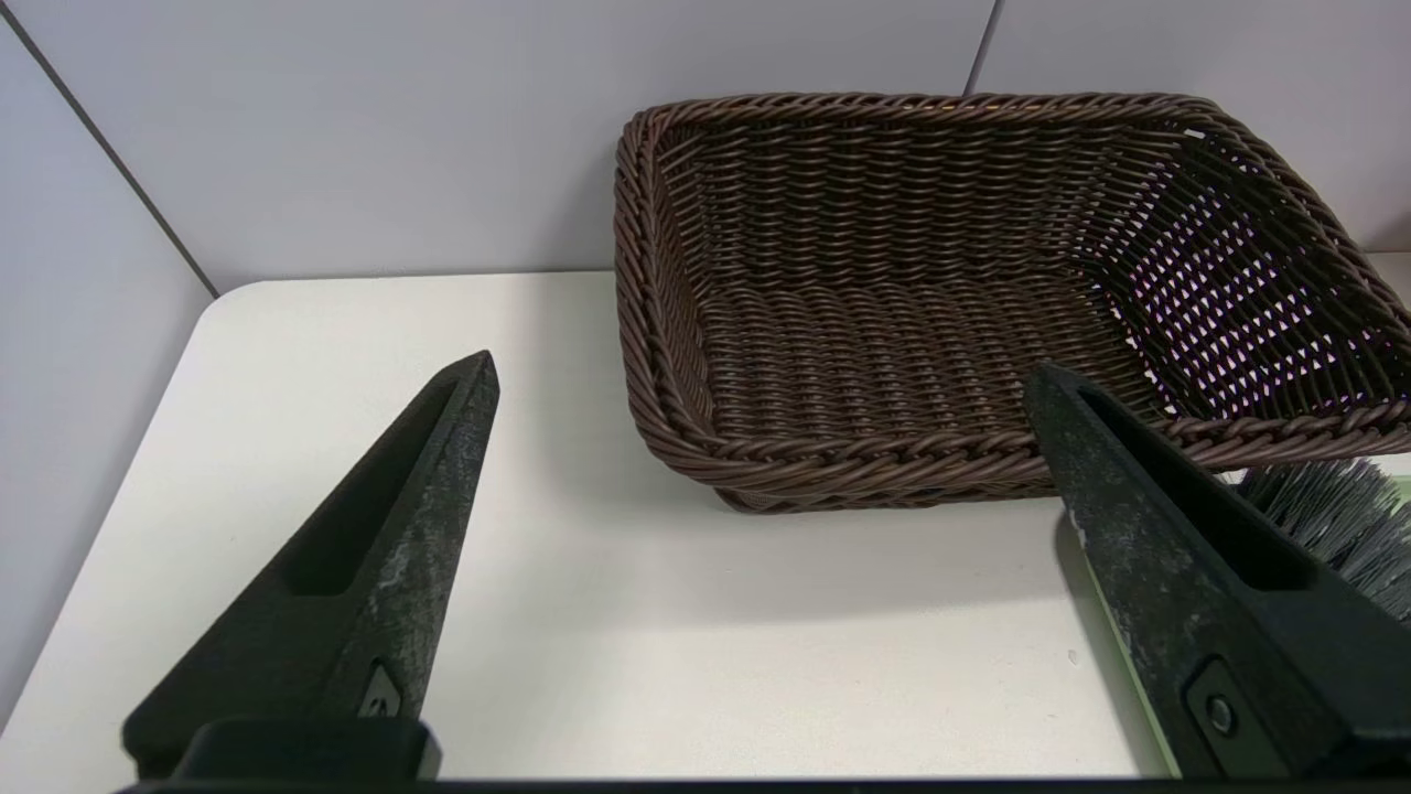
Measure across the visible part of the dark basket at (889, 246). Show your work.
True size ≈ 30.0 cm
Edge pixels: (619, 309), (1379, 279)
Size in the image = √((1379 − 619)² + (309 − 279)²) = 761 px
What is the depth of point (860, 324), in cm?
37.5
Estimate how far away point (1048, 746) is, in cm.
26.7
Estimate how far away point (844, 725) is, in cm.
27.0
